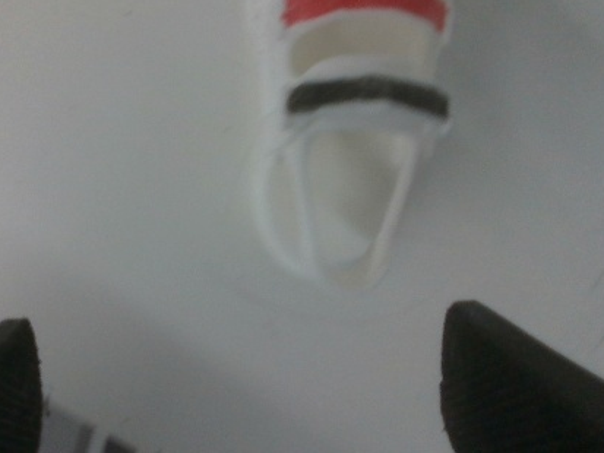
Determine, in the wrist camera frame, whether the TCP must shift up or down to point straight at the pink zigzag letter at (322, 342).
no pink zigzag letter in view
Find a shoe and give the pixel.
(354, 101)
